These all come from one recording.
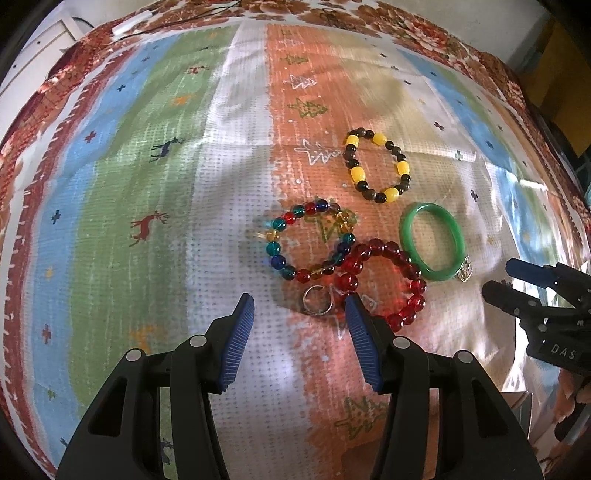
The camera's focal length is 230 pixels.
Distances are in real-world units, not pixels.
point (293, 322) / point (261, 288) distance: 3.0 centimeters
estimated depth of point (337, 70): 25.8 centimeters
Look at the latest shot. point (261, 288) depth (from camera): 14.1 centimeters
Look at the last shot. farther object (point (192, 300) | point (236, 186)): point (236, 186)
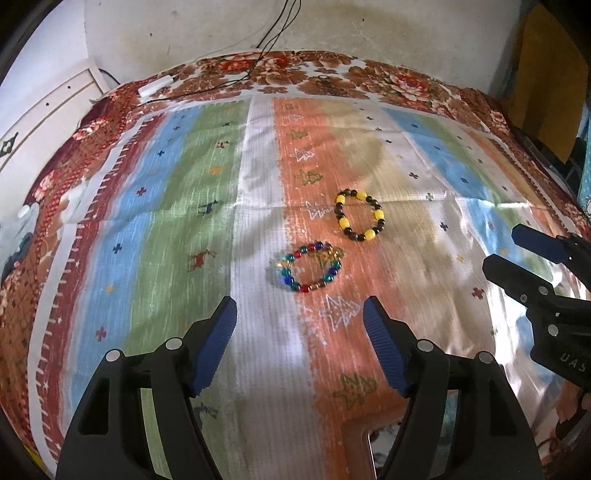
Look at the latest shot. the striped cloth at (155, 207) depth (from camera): 27.6 centimeters
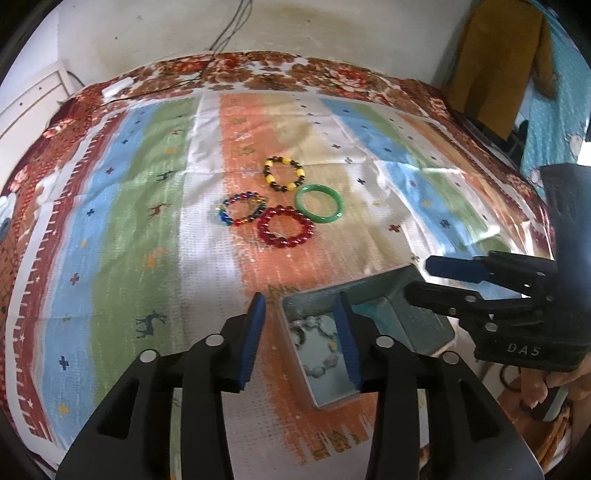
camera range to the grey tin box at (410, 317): 21.1 centimeters
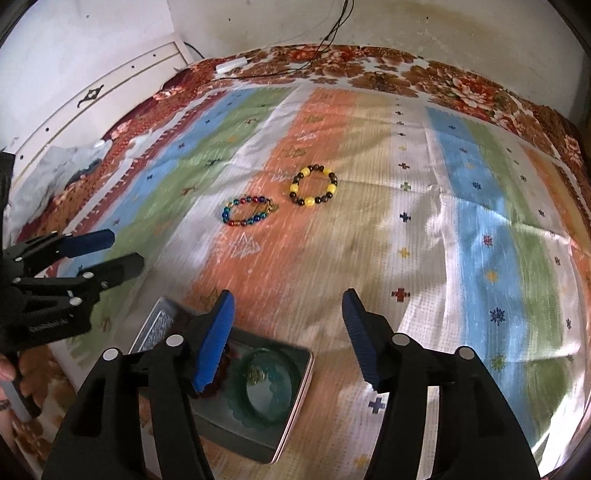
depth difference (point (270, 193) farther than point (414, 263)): 9.1 centimeters
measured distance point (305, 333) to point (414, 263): 14.6 centimeters
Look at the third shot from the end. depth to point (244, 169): 33.1 centimeters
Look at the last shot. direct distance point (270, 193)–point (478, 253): 31.1 centimeters
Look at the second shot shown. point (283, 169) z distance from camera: 33.8 centimeters
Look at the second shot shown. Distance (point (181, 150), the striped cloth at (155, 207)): 15.2 centimeters
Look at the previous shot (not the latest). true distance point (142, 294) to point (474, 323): 28.0 centimeters
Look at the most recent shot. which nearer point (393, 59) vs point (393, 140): point (393, 140)
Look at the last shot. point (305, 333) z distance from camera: 21.4 centimeters
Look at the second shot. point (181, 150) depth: 36.1 centimeters
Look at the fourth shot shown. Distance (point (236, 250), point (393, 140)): 34.6 centimeters
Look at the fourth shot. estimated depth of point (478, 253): 24.3 centimeters
